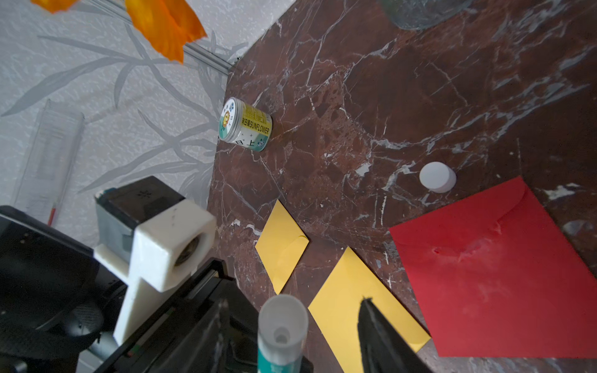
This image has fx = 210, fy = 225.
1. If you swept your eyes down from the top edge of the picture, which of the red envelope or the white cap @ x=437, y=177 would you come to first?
The white cap
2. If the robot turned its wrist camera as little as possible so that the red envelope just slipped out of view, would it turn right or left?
Left
